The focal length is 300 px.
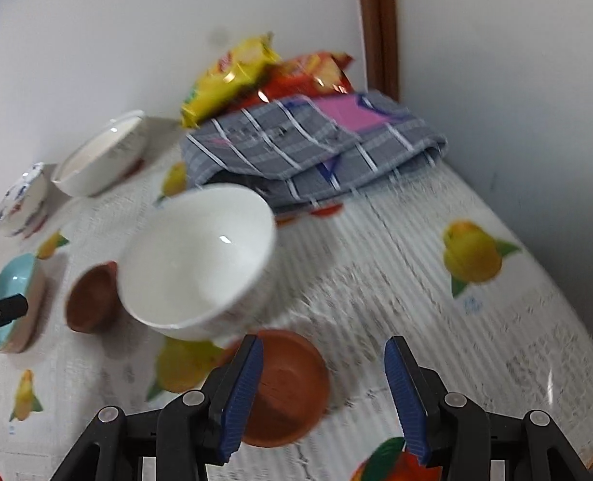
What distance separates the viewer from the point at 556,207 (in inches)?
10.06

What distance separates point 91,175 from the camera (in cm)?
35.2

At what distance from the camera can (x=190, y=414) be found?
0.065m

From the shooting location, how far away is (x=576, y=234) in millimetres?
230

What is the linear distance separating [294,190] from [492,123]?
0.299m

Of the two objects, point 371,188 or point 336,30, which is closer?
point 371,188

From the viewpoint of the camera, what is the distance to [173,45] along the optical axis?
41.9 centimetres

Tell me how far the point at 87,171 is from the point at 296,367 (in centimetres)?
39.3

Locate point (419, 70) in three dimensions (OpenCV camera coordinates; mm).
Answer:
(210, -311, 437)

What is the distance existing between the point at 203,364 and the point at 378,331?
12.7 centimetres

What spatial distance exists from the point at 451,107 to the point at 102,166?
0.536 meters

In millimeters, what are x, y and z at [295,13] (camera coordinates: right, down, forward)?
(-13, -426, 436)

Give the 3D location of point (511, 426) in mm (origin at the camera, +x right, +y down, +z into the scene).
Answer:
(59, 51, 54)

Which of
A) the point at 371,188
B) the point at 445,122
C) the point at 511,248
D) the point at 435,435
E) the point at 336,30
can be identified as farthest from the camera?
the point at 336,30

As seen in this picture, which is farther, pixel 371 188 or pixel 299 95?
pixel 299 95

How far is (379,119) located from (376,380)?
0.266 m

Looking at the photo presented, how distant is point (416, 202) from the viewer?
26.0 centimetres

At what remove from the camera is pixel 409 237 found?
23.6 centimetres

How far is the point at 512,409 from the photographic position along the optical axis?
0.128 metres

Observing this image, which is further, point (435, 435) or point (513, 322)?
point (513, 322)

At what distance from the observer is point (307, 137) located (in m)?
0.315

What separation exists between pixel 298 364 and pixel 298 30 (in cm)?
55.9

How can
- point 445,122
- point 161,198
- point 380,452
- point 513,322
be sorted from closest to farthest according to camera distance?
point 380,452 < point 513,322 < point 161,198 < point 445,122
